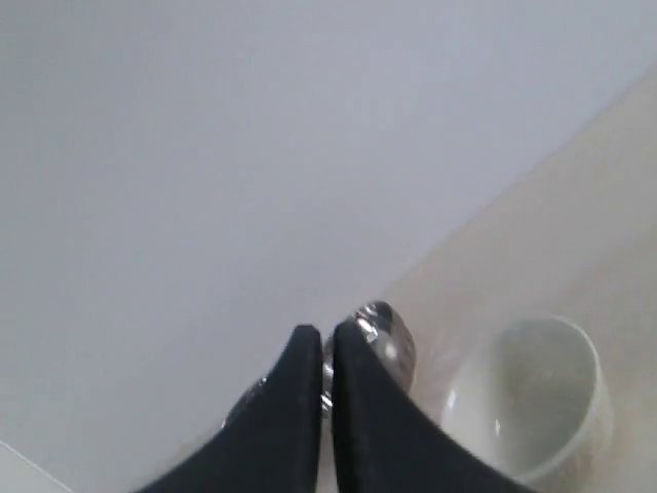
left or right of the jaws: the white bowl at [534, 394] right
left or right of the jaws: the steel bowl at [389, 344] right
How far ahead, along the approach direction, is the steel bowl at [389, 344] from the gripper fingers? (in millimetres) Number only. 336
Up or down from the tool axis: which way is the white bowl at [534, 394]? down
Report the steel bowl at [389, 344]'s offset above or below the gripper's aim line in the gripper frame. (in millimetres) down: 220
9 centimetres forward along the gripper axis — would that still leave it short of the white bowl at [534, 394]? yes
